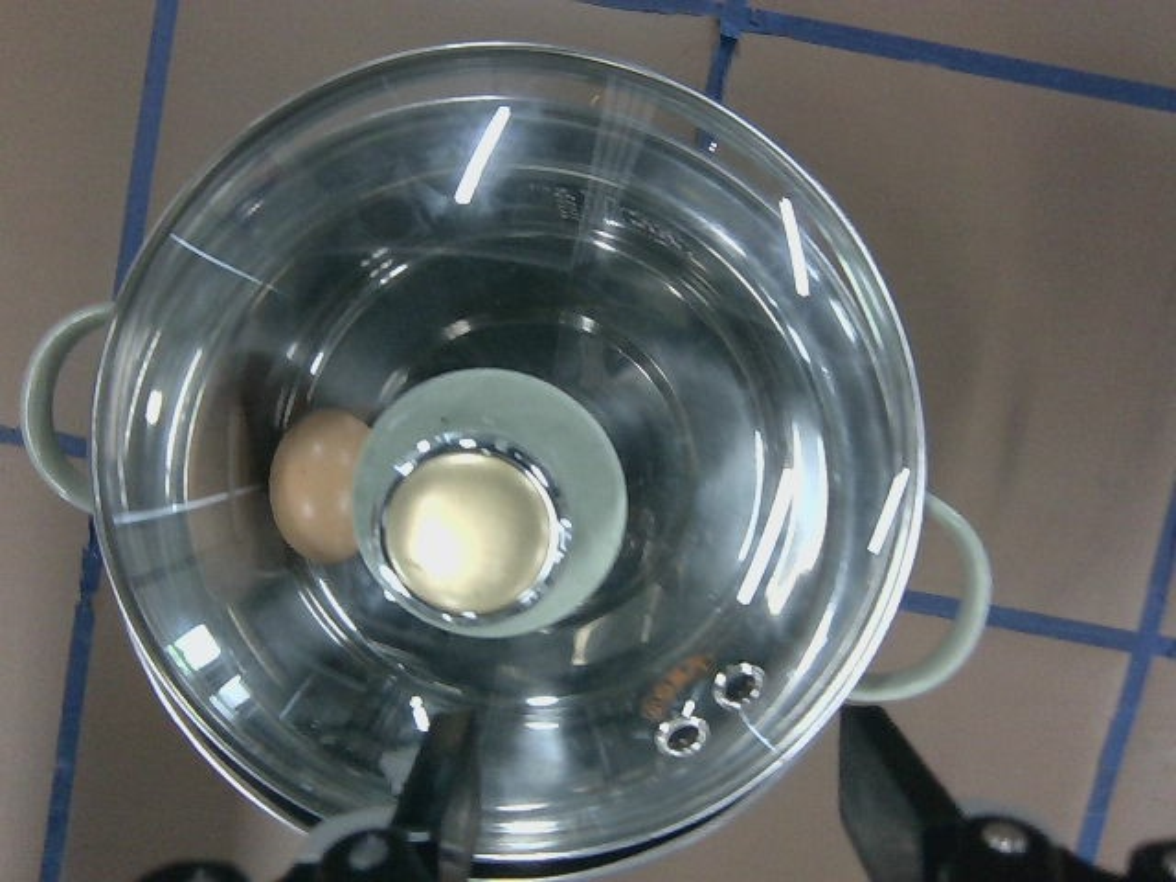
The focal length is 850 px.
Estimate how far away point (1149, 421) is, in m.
0.378
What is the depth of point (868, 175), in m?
0.371
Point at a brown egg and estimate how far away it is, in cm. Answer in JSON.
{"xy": [313, 473], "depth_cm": 31.1}
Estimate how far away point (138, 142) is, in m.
0.378
